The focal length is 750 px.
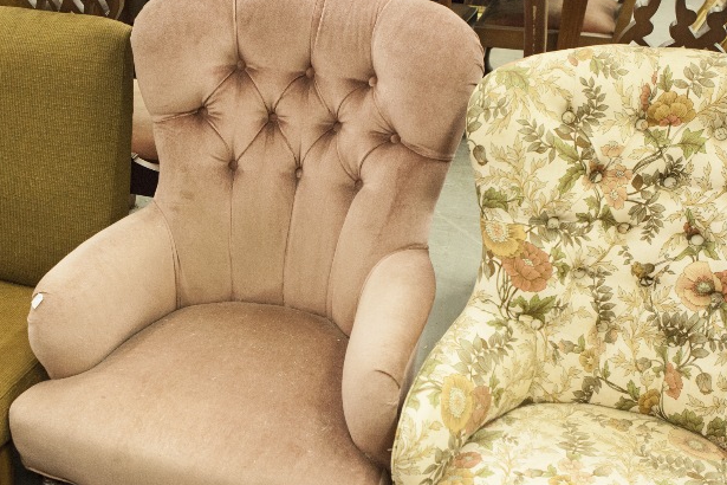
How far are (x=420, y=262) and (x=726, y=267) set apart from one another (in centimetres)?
49

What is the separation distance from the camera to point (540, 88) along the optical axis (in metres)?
1.21

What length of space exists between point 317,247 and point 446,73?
1.39 feet

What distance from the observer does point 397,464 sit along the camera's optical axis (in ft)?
3.46

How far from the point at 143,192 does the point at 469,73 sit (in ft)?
3.47

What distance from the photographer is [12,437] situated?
1.28 meters

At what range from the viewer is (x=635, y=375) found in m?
1.27

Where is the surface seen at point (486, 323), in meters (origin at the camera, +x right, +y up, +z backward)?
(0.20, -0.14, -1.25)

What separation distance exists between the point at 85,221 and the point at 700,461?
47.8 inches

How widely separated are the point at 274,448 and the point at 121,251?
0.51m

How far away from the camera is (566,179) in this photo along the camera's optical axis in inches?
48.7

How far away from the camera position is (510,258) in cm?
128

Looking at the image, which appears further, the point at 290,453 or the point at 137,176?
the point at 137,176

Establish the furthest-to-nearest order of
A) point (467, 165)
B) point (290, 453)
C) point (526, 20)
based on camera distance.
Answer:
point (467, 165)
point (526, 20)
point (290, 453)

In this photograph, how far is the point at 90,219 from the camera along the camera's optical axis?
5.01 ft

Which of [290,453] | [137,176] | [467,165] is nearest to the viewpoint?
[290,453]

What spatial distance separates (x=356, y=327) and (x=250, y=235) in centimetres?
37

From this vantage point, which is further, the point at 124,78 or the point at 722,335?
the point at 124,78

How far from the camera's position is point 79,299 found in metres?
1.29

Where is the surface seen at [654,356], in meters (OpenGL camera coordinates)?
(0.48, -0.19, -1.27)

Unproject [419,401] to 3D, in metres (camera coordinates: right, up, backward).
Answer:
(0.08, -0.23, -1.10)

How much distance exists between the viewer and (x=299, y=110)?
1475 millimetres

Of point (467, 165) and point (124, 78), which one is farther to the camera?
point (467, 165)
